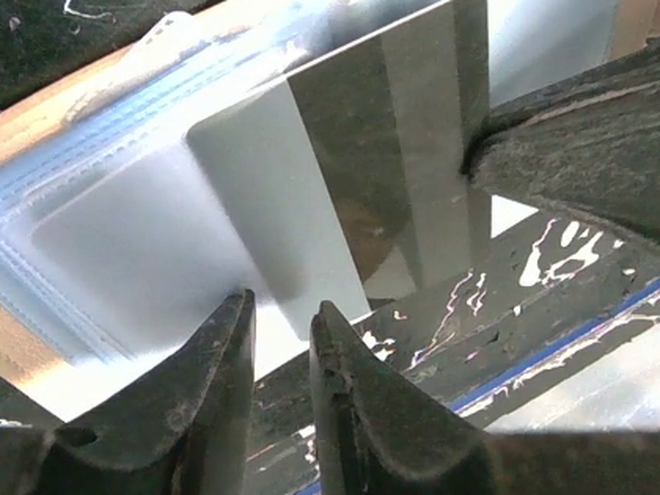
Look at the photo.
Q1. Checking: how far is pixel (448, 18) from my camera right now (millimetres)? No need to be exact. Say it as you would aloud.
A1. One hundred fifteen millimetres.

Q2. Is pixel (318, 286) nearer to the camera than pixel (330, 120), or the other way round?
A2. Pixel (330, 120).

Q3. Of pixel (32, 154) and pixel (502, 297), is the latter farther from the camera? (yes/no)
A3. Yes.

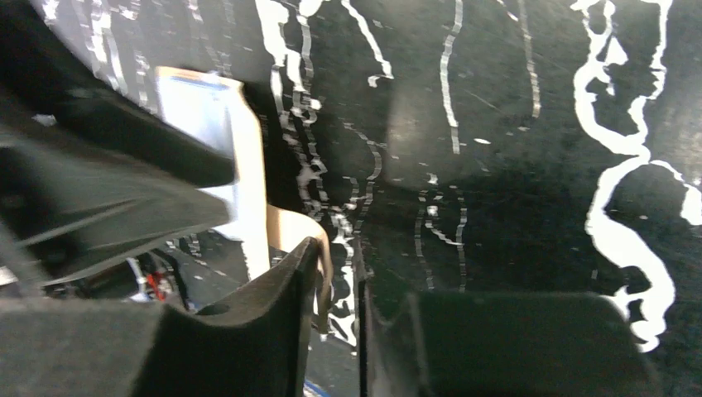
Q4. Checking: how far is pixel (264, 250) from my camera right now (millimetres)? No need to be exact. Say it as you would aloud.
A4. Two hundred twelve millimetres.

Q5. Is pixel (588, 57) nearer to the camera than pixel (182, 64), or the other way round?
A5. Pixel (588, 57).

Q6. Of pixel (314, 98) and pixel (493, 64), is the latter farther from the camera? (yes/no)
A6. No.

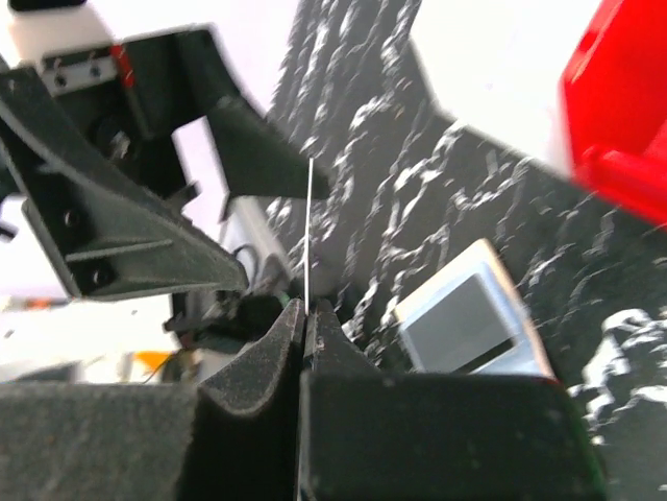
Q7. Checking: how far is pixel (508, 62) from my camera right now (millimetres)? No need to be exact. Say it as you would aloud.
A7. Three hundred eight millimetres.

Q8. Is pixel (233, 94) nearer to the camera than pixel (378, 267), or the other way round?
A8. Pixel (233, 94).

Q9. Of pixel (121, 162) and pixel (158, 346), is the latter farther from the camera? (yes/no)
A9. Yes.

